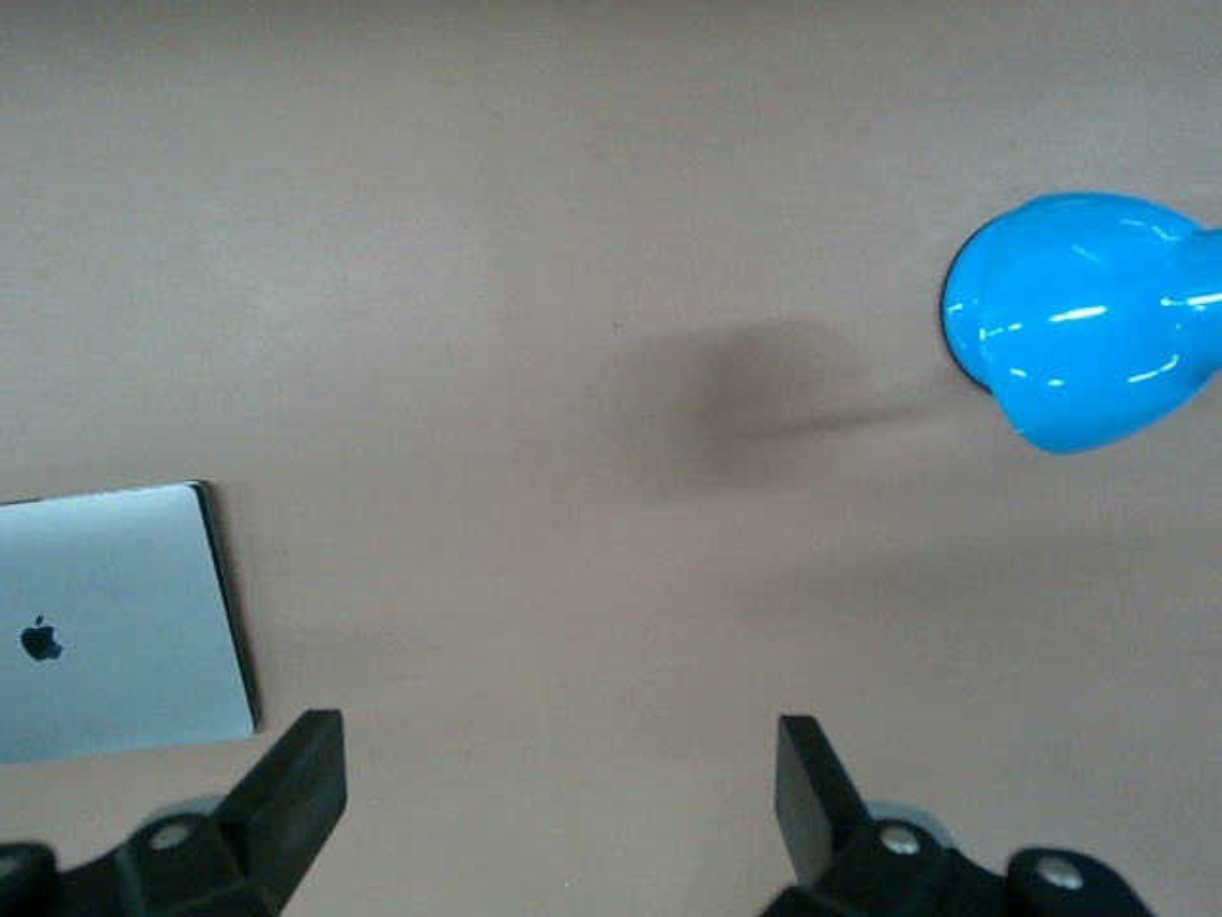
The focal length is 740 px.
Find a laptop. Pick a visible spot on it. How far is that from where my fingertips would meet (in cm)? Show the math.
Where the fingertips would meet: pixel (567, 730), depth: about 16.4 cm
Laptop: pixel (121, 650), depth: about 57.9 cm
Forward = object depth - fingertip depth = 57.9 - 16.4 = 41.5 cm
Right of the fingertips: about -38.1 cm
Down from the fingertips: about 9.0 cm
Total distance = sqrt(forward^2 + right^2 + down^2) = sqrt(41.5^2 + (-38.1)^2 + 9.0^2) = 57.1 cm
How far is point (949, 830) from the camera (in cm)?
60.8
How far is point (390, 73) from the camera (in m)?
0.521
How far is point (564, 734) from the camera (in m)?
0.597
